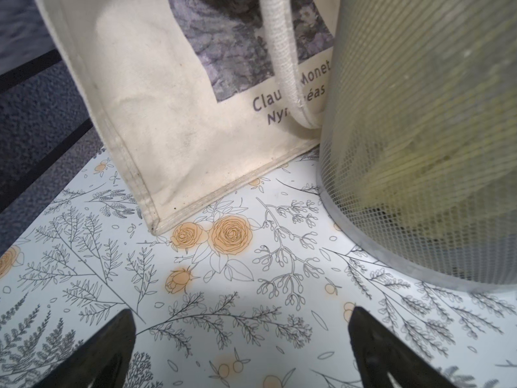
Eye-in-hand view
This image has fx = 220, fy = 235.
Determine how far the end effector tips are from the cream cloth bag @ (170,66).
Options: 80mm | 161mm
161mm
